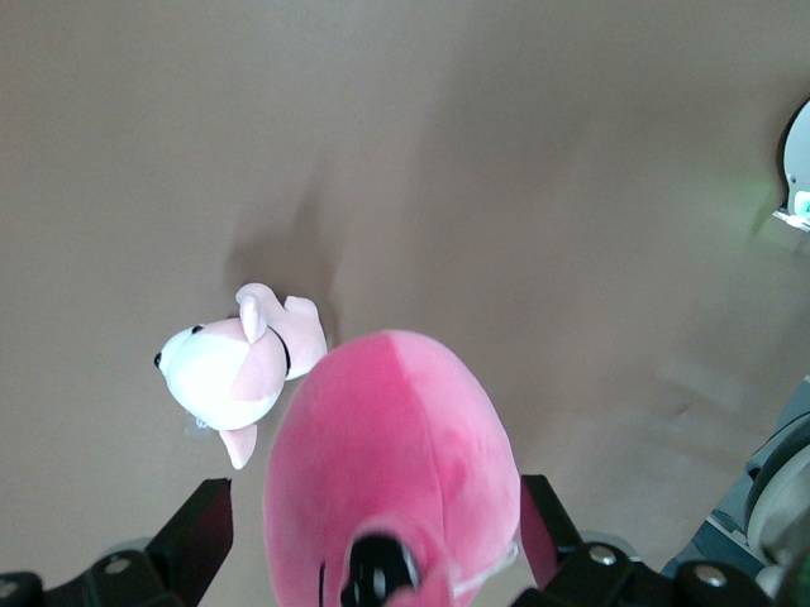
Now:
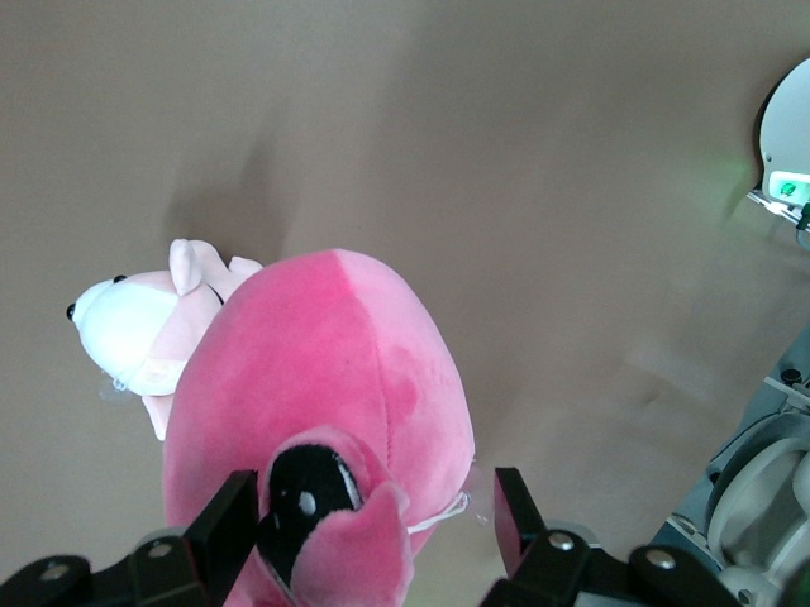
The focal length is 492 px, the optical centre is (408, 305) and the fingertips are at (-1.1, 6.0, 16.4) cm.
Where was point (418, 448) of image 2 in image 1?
[469, 518]
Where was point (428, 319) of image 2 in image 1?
[475, 388]
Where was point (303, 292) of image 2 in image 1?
[367, 383]
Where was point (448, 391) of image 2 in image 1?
[494, 461]
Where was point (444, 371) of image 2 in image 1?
[490, 441]
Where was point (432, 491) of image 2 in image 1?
[482, 550]
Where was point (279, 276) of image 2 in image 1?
[345, 364]
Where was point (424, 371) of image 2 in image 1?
[472, 448]
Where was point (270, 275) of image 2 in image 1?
[337, 361]
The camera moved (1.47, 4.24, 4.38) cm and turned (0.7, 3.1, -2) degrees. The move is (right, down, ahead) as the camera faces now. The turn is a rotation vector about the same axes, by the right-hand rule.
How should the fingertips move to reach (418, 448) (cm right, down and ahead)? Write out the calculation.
In image 1: (469, 518)
Lens distortion: small
Corrected for the turn = (469, 518) rotated by (-0.7, -3.1, 2) degrees = (435, 526)
Parallax in y = 526 - 448 = 78 px
Pixels from centre = 526 - 305 = 221 px
Depth = (focal length * move down - pixels from centre * move ahead) / parallax = (492 * 4.24 - 221 * 4.38) / 78 = (2086.08 - 967.98) / 78 = 1118.1 / 78 = 14.3 cm
Right of the camera = (x - centre x) * depth / focal length = (418 - 408) * 14.3 / 492 = 0.3 cm
Down from the camera = (y - centre y) * depth / focal length = (448 - 305) * 14.3 / 492 = 4.2 cm
From the fingertips = (right, down, depth) - fingertips = (0.3, 4.2, 14.3) - (-1.1, 6.0, 16.4) = (1.4, -1.8, -2.1) cm
Would closing now pinch that exact spot? no
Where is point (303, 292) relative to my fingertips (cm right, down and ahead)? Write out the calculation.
In image 1: (367, 383)
Lens distortion: small
Corrected for the turn = (367, 383) rotated by (-0.7, -3.1, 2) degrees = (337, 388)
Parallax in y = 388 - 292 = 96 px
Pixels from centre = 388 - 305 = 83 px
Depth = (focal length * move down - pixels from centre * move ahead) / parallax = (492 * 4.24 - 83 * 4.38) / 96 = (2086.08 - 363.54) / 96 = 1722.54 / 96 = 17.9 cm
Right of the camera = (x - centre x) * depth / focal length = (303 - 408) * 17.9 / 492 = -3.8 cm
Down from the camera = (y - centre y) * depth / focal length = (292 - 305) * 17.9 / 492 = -0.5 cm
From the fingertips = (right, down, depth) - fingertips = (-3.8, -0.5, 17.9) - (-1.1, 6.0, 16.4) = (-2.7, -6.5, 1.5) cm
Would closing now pinch that exact spot? no
